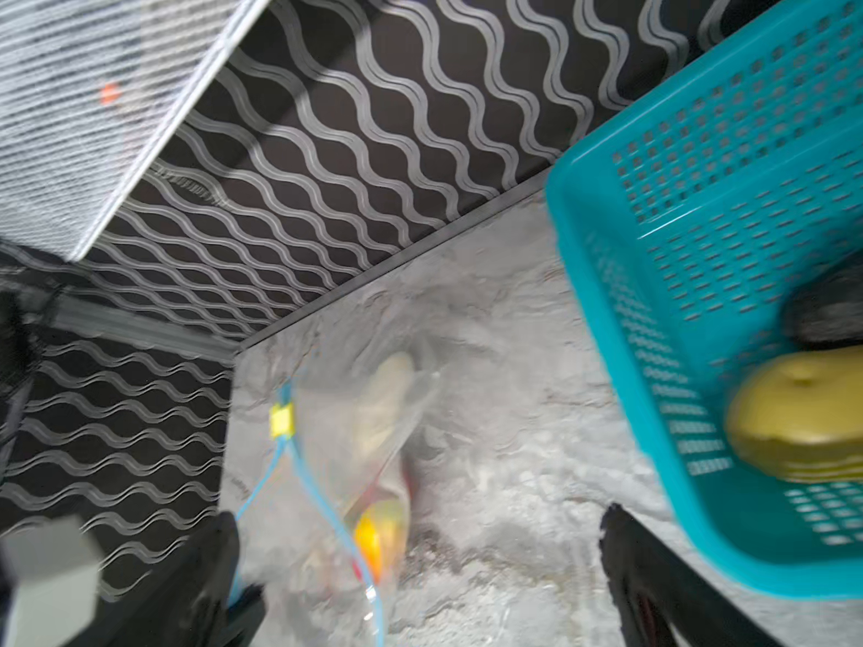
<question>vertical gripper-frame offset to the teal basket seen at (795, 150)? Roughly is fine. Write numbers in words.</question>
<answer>up seven centimetres</answer>
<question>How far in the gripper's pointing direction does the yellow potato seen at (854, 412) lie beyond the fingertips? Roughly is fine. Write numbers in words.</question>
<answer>eight centimetres</answer>
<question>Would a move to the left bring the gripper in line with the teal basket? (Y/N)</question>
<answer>N</answer>
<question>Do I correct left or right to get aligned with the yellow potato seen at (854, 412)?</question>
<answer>right</answer>
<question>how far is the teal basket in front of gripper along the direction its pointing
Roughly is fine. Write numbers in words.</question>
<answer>twenty-three centimetres</answer>
